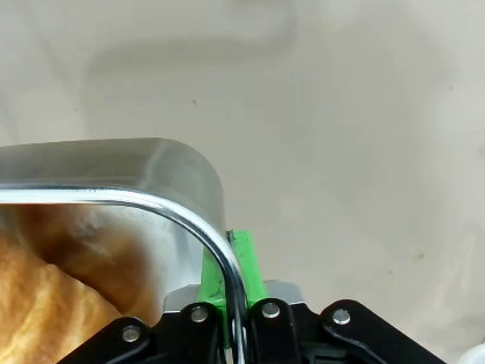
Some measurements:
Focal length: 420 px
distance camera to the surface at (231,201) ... 0.294 m
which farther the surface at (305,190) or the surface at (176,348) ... the surface at (305,190)
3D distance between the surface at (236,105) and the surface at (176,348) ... 0.195 m
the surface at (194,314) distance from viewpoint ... 0.109 m
